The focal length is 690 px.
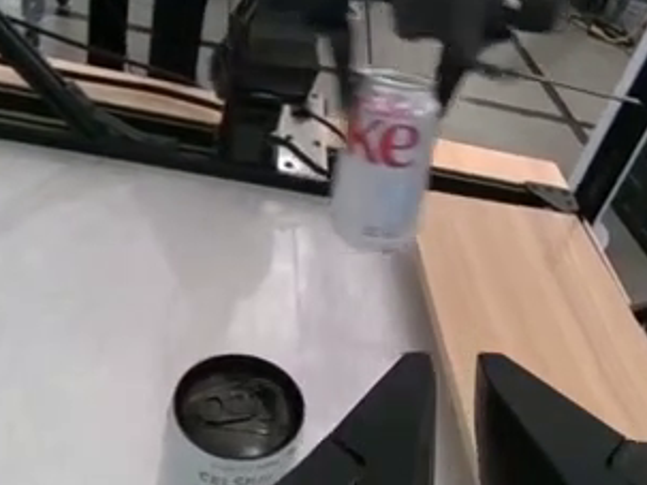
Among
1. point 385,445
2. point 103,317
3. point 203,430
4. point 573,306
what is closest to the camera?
point 385,445

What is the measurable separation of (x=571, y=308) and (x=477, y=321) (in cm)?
10.1

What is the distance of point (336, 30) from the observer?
418 mm

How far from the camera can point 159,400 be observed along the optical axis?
0.478 meters

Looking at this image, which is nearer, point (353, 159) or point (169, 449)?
point (169, 449)

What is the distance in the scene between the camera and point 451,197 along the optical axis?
688 millimetres

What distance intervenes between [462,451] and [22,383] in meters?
0.301

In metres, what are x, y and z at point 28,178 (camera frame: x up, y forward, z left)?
(0.055, 0.632, 0.252)

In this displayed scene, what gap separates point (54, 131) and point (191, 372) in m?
0.447

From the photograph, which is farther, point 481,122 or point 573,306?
point 481,122

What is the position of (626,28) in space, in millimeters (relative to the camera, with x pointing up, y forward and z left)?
(1531, 4836, -2174)

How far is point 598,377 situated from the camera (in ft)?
1.723

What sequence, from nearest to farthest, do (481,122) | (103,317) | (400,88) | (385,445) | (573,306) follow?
(385,445), (400,88), (103,317), (573,306), (481,122)

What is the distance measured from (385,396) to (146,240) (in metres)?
0.539

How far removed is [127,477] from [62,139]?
1.183 feet

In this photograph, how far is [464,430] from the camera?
46.1cm

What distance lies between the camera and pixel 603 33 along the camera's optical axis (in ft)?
15.861

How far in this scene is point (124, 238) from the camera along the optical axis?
599 millimetres

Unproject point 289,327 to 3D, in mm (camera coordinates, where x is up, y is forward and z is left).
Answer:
(-68, 559, 25)

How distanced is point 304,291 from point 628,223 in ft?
8.246

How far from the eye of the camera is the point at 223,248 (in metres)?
0.619

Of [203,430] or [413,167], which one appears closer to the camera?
[203,430]

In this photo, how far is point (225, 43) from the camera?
667 millimetres
